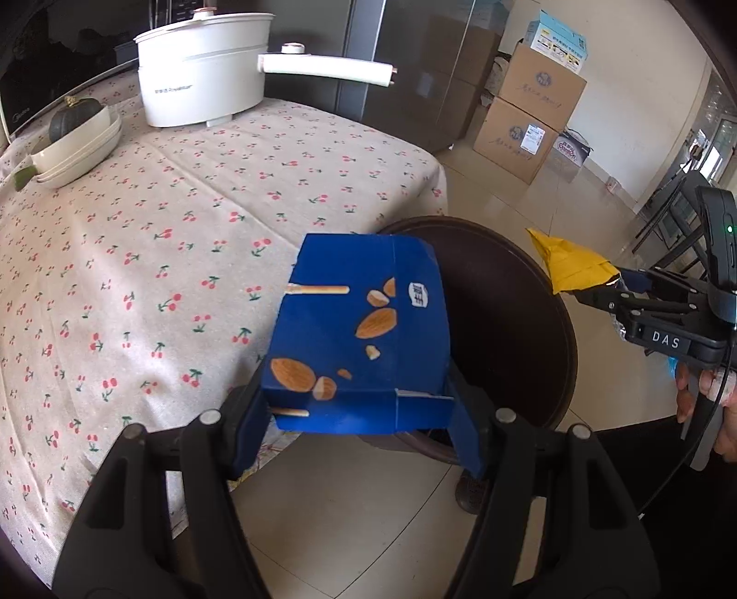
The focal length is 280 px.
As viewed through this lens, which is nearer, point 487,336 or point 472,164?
point 487,336

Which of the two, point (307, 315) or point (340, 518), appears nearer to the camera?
point (307, 315)

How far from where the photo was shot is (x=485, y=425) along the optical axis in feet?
0.231

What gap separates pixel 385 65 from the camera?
0.320 m

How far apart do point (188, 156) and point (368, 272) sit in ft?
0.989

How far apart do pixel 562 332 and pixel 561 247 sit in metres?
0.133

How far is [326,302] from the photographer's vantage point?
115 millimetres

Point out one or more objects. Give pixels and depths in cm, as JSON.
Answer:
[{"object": "worktop", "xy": [138, 258], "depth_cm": 17.6}, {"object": "white electric pot", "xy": [202, 69], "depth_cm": 25.3}, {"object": "dark round bin", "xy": [521, 323], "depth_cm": 32.1}, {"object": "blue snack box", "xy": [357, 332], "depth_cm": 10.5}, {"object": "yellow wrapper", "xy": [571, 267], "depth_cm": 16.2}]

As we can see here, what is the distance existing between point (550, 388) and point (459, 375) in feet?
0.755

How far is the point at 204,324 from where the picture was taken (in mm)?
155

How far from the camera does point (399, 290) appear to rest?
0.393 ft

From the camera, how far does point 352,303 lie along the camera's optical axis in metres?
0.114

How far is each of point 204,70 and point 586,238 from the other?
1.408 meters

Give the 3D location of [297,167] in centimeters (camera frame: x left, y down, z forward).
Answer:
(6.2, -12.8, 27.5)

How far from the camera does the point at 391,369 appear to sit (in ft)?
0.312

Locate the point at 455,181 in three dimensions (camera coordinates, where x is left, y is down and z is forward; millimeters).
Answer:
(-348, -377, 900)

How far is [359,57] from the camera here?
393mm

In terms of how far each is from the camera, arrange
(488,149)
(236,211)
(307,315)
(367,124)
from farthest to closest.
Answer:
(488,149), (367,124), (236,211), (307,315)
